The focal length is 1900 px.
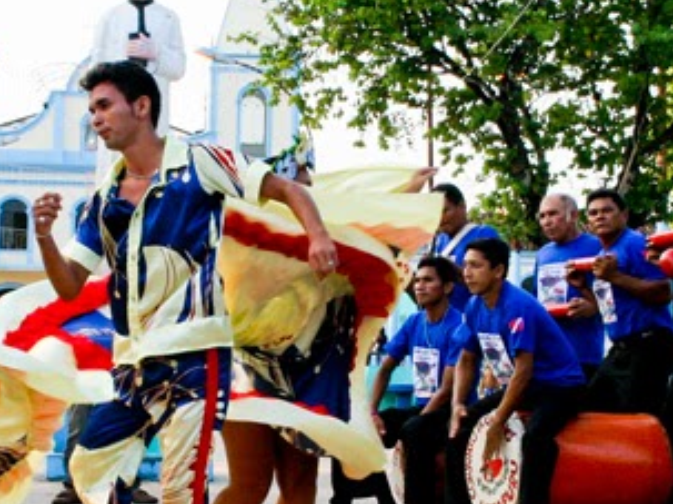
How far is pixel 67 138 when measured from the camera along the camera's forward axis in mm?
66087

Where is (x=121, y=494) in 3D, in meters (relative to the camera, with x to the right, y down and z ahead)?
(-0.73, 0.82, 6.40)

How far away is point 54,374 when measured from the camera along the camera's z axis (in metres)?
5.84

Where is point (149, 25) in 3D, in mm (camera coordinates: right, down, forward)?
(-1714, -2082, 17416)

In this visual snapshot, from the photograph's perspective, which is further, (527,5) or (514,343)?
(527,5)

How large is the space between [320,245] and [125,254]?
0.72m

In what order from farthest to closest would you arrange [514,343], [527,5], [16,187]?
[16,187]
[527,5]
[514,343]

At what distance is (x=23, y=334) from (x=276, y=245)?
6.40 ft

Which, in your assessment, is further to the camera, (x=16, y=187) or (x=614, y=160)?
(x=16, y=187)

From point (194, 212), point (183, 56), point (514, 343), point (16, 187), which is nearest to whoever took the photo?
point (194, 212)

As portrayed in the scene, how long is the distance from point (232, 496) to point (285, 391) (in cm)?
44

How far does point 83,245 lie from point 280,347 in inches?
40.4

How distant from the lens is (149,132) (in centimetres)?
649

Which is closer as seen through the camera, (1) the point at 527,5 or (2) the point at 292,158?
(2) the point at 292,158

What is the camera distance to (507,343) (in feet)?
33.0

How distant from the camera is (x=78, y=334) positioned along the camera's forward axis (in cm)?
846

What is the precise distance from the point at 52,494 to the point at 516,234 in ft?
63.5

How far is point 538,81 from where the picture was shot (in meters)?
32.5

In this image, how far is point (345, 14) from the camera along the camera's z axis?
108 ft

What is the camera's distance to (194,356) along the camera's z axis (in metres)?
6.34

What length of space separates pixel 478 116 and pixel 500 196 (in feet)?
4.65

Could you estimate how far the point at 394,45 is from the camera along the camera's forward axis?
3317 centimetres

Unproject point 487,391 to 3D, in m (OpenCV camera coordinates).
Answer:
(0.85, 0.79, 10.69)
